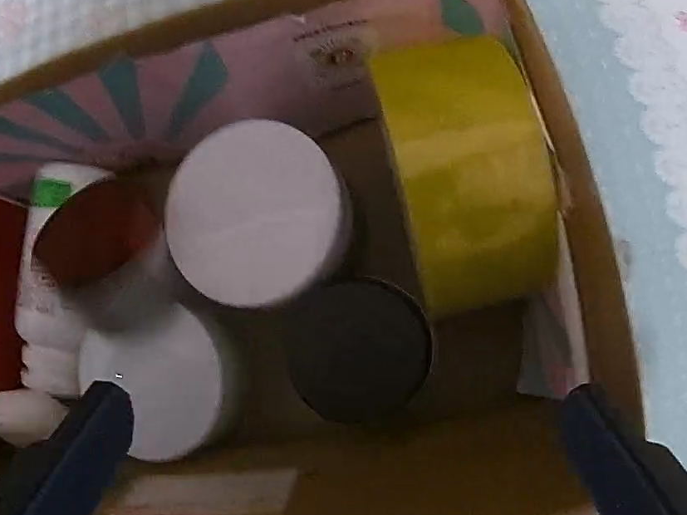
In image terms, the vertical direction the yellow roll must move to reach the box at (x=292, y=496) is down.
If the robot picked up the yellow roll, it would carry it to the box at (x=292, y=496) by moving it to the left in the frame.
